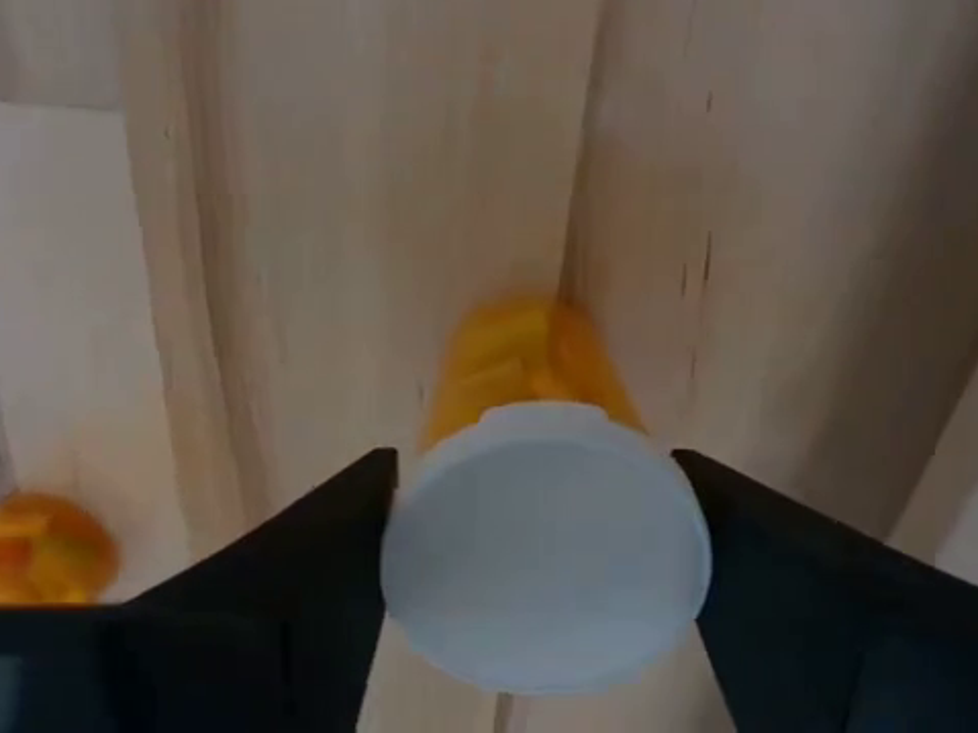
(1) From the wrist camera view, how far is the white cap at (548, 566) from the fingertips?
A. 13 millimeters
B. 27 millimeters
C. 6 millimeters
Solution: B
